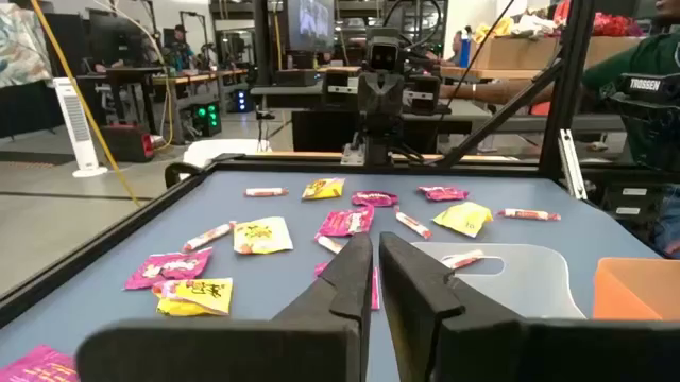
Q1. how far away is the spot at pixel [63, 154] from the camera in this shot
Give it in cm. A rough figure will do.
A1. ~388 cm

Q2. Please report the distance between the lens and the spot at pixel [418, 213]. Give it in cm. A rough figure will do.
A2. ~56 cm

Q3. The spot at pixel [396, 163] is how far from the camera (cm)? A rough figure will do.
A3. ~77 cm

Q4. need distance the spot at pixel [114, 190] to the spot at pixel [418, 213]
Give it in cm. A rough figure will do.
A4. ~336 cm

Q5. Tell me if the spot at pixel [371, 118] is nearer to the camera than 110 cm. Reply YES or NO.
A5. YES

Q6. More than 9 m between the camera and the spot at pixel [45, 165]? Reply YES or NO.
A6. NO

